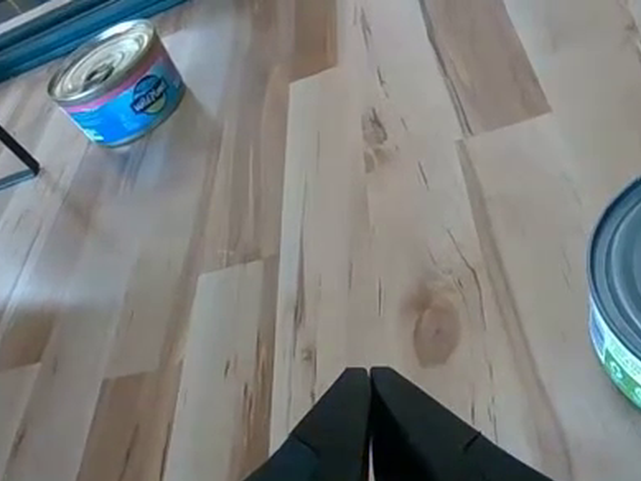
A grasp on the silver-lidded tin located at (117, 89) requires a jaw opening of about 7.6 centimetres.
